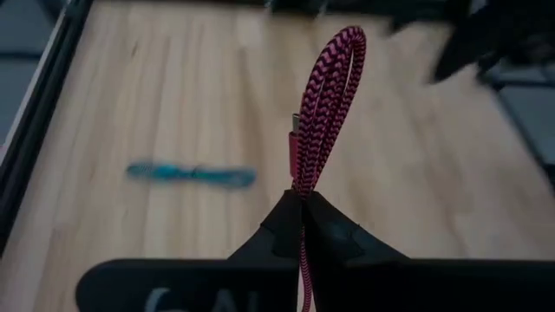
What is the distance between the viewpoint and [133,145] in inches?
14.14

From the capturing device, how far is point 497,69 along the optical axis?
0.224 m

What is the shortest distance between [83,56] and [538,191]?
73.1 cm

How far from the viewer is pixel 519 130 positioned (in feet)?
1.631

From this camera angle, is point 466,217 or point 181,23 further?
point 181,23

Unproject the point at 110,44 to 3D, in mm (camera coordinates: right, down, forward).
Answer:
(-267, -180, 439)

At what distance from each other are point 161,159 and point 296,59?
284 mm

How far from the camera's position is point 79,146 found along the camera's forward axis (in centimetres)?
34.6

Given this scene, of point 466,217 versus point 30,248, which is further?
point 466,217

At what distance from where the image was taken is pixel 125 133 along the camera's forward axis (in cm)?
36.6

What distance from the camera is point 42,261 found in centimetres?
27.8

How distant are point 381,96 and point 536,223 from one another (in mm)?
293

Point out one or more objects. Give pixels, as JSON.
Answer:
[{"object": "connector", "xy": [294, 152]}, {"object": "maroon braided USB-C cable", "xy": [329, 87]}]

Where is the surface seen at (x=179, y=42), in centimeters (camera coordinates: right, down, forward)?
(-16.7, -19.3, 46.5)

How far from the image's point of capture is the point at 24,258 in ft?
0.909

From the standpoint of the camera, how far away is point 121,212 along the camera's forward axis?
1.032 feet

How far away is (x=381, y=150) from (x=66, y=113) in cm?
44.1

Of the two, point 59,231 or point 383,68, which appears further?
point 383,68
